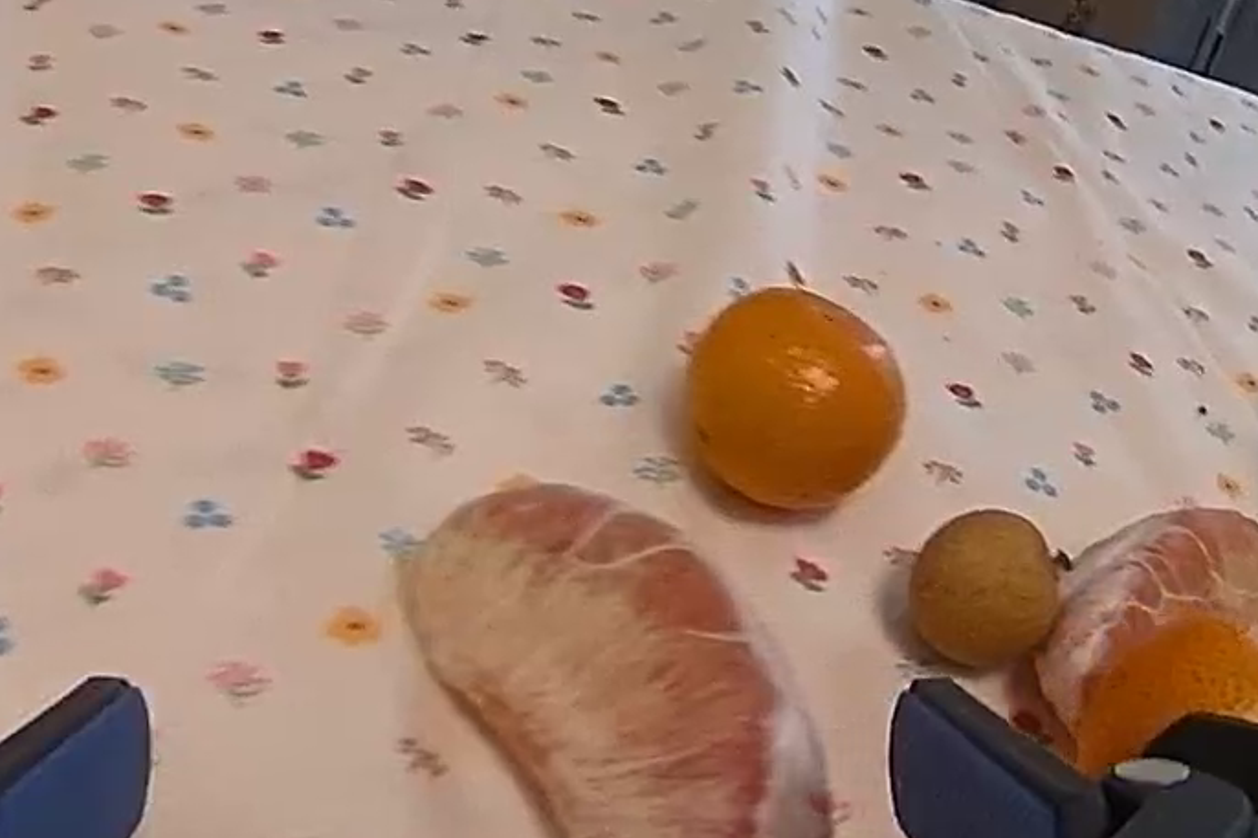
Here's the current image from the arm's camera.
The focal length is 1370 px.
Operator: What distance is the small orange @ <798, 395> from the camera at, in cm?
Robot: roughly 22.3 cm
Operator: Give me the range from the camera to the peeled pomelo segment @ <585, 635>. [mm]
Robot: roughly 189 mm
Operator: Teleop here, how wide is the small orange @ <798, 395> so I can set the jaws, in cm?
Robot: roughly 3.8 cm
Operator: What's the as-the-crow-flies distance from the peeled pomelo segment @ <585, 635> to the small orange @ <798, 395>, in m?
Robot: roughly 0.060 m
